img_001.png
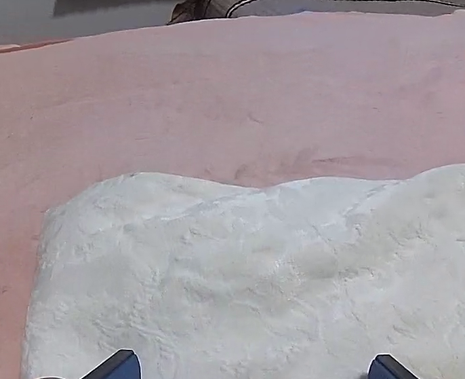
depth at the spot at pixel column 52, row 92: 0.444 m
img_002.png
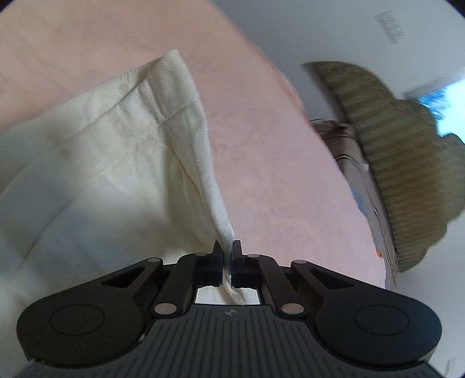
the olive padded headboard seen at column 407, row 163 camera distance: 0.997 m
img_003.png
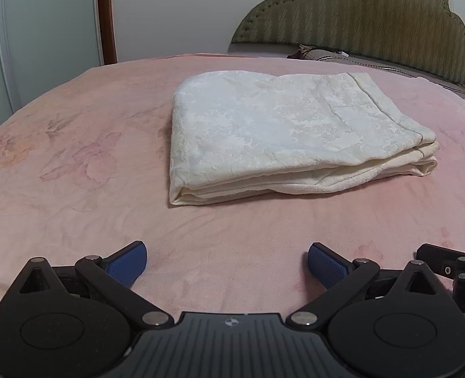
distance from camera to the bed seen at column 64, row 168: 0.247 m
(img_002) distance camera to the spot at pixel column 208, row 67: 0.238 m
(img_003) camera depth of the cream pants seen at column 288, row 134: 0.234 m
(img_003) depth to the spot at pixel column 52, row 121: 0.332 m
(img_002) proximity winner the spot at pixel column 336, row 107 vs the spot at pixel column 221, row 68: the spot at pixel column 221, row 68
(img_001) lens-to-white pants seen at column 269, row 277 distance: 0.154 m
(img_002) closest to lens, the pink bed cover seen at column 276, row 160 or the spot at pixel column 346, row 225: the pink bed cover seen at column 276, row 160
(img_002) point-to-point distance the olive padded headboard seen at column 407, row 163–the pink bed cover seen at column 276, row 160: 1.253 m
